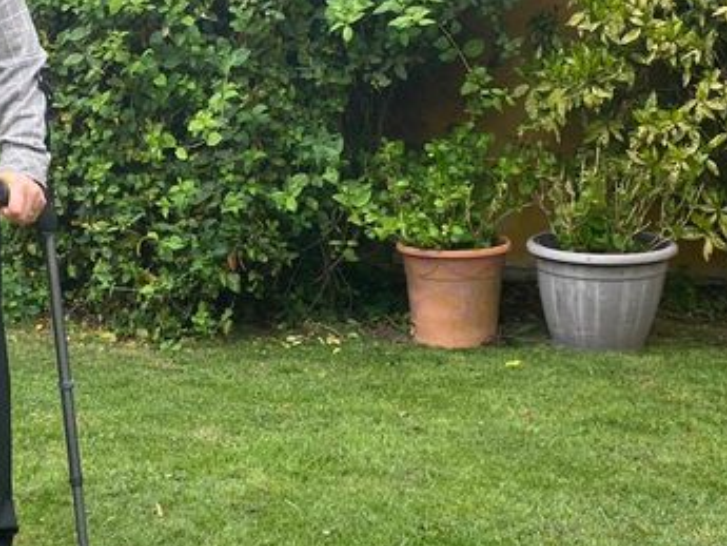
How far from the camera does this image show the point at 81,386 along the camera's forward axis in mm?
4606

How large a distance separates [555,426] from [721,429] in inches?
19.5

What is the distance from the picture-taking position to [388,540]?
3342 mm

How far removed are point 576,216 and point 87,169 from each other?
1.87m

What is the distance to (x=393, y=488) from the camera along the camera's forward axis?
3693 millimetres

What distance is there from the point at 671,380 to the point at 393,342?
43.9 inches

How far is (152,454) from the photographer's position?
156 inches

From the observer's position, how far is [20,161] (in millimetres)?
2794

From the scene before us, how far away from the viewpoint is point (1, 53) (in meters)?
2.85

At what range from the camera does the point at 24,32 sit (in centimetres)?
287

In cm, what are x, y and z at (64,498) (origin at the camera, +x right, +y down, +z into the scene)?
(-81, 61, 361)

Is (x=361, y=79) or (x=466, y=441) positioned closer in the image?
(x=466, y=441)

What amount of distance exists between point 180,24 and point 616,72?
1643mm

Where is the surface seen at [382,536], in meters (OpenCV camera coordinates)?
(0.04, 0.65, 3.37)

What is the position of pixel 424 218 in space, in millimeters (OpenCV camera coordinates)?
(230, -213, 5174)

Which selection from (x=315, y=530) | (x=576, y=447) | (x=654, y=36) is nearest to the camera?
(x=315, y=530)

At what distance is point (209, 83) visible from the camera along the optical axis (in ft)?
16.6

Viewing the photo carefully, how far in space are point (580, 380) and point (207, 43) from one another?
1874 millimetres

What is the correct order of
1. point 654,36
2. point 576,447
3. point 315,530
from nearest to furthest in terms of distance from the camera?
point 315,530
point 576,447
point 654,36

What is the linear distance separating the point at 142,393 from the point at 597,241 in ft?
5.95

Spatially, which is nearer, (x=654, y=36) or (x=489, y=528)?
(x=489, y=528)

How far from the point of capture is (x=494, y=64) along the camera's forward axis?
19.0 ft

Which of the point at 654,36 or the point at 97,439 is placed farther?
the point at 654,36
